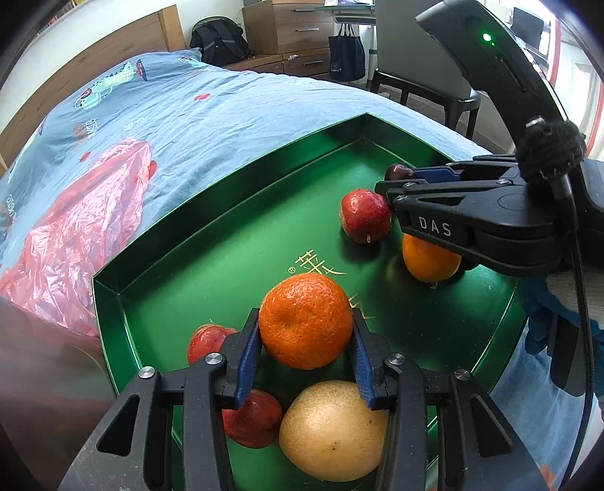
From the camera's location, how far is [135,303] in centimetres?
14.5

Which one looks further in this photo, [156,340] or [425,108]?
[425,108]

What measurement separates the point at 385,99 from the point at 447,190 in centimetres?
31.7

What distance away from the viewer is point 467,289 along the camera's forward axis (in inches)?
5.10

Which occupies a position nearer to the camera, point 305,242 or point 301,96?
point 305,242

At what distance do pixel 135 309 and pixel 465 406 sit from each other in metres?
0.204

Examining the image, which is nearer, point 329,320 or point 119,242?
point 329,320

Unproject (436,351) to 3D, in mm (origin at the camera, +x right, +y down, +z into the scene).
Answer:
(79, 57, 113)

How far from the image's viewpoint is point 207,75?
0.574 metres

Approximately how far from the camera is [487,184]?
76mm

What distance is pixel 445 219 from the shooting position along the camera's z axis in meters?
0.076

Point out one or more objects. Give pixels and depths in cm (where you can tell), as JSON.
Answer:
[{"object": "yellow pear", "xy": [332, 431], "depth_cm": 6.8}, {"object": "green tray", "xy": [234, 196], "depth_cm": 17.6}, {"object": "red plastic bag", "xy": [72, 227]}, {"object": "mandarin", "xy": [305, 321], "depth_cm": 8.8}]

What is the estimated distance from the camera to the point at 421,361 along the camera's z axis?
0.111 metres

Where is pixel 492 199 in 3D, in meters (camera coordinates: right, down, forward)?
(0.070, -0.021, 0.063)

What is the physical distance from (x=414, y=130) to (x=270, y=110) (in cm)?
19.6

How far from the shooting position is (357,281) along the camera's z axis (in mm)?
142

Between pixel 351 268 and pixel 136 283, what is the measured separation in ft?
0.551

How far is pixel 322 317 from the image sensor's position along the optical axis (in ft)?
0.290
